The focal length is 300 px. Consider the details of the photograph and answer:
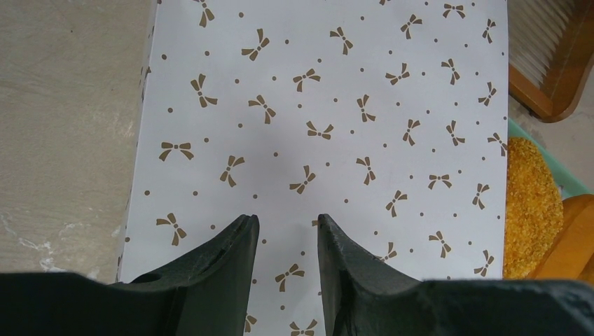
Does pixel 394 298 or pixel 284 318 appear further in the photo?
pixel 284 318

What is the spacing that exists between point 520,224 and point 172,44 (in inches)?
11.32

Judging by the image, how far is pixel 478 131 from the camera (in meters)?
0.212

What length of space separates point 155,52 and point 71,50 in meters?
0.105

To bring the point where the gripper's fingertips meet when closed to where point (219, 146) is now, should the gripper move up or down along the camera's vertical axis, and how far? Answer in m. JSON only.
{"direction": "up", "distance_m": 0.038}

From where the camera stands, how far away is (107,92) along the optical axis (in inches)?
8.47

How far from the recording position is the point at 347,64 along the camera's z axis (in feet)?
0.631

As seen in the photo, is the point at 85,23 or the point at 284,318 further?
the point at 85,23

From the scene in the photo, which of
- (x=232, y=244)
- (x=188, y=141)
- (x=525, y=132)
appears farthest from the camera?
(x=525, y=132)

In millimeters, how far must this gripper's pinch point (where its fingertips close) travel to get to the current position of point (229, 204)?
41

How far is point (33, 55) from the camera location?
19.9cm

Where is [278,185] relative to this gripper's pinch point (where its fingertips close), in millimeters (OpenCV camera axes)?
(-6, -16, 32)

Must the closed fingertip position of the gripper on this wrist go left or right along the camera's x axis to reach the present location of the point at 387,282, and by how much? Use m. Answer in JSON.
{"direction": "right", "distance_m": 0.027}

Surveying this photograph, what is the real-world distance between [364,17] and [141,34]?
0.160 metres

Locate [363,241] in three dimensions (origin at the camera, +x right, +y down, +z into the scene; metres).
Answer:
(0.039, 0.045, 0.192)

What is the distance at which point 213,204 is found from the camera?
169mm

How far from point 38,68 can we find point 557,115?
0.477 metres

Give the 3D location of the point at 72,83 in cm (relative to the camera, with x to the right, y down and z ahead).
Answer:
(-15.9, -6.1, 20.8)

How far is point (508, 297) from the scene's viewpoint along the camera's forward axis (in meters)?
0.032

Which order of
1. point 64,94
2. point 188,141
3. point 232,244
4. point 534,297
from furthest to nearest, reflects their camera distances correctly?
point 64,94 > point 188,141 > point 232,244 > point 534,297

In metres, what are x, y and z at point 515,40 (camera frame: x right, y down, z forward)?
(0.242, -0.148, 0.337)

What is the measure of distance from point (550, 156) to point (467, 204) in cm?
24.3

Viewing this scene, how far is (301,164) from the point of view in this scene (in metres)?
0.185

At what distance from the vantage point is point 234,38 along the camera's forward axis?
166 mm

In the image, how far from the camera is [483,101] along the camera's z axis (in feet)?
0.702

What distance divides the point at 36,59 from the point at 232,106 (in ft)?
0.479

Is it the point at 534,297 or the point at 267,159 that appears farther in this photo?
the point at 267,159
